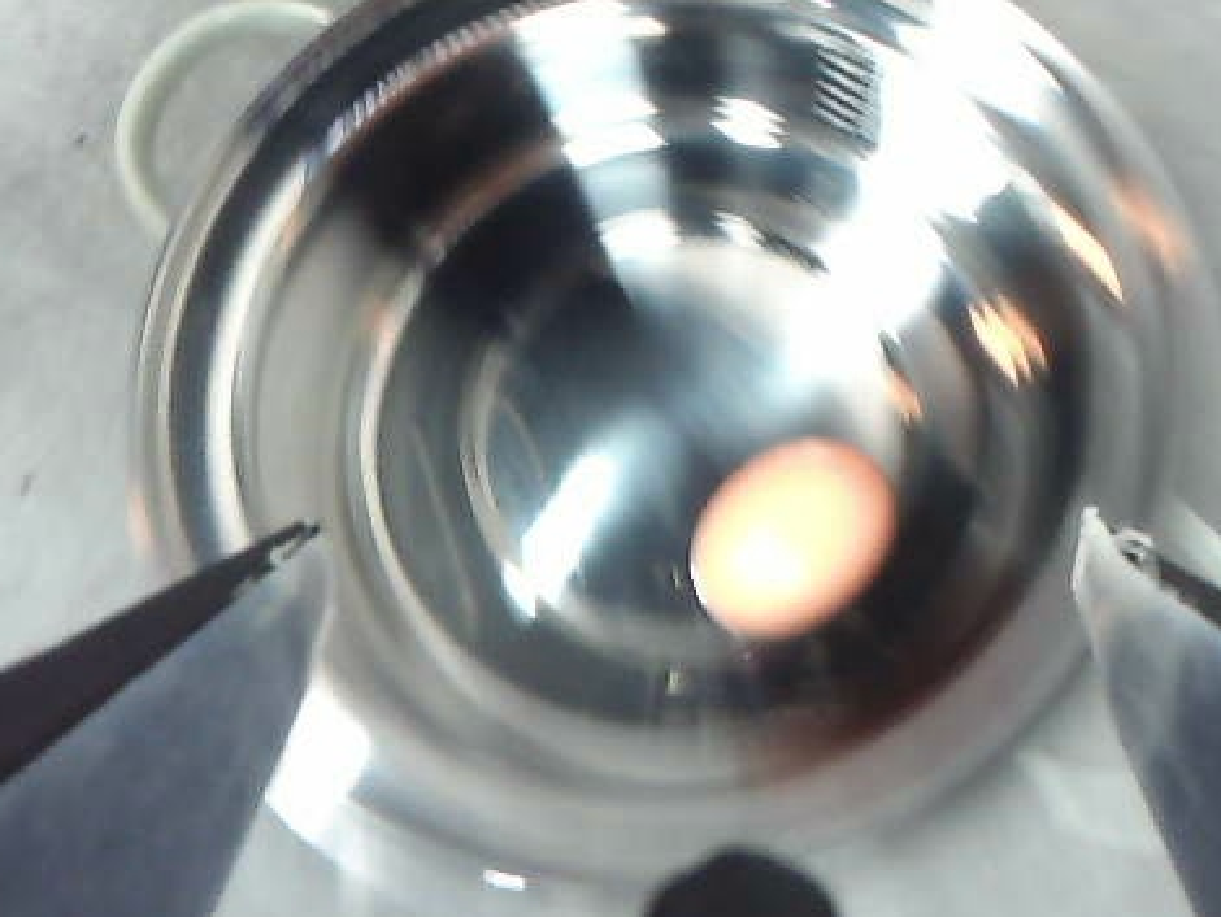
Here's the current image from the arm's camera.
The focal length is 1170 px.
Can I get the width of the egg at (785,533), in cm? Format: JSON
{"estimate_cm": 6.6}
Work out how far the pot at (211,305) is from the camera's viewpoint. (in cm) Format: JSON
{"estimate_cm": 27.0}
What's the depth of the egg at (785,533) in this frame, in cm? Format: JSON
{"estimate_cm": 33.8}
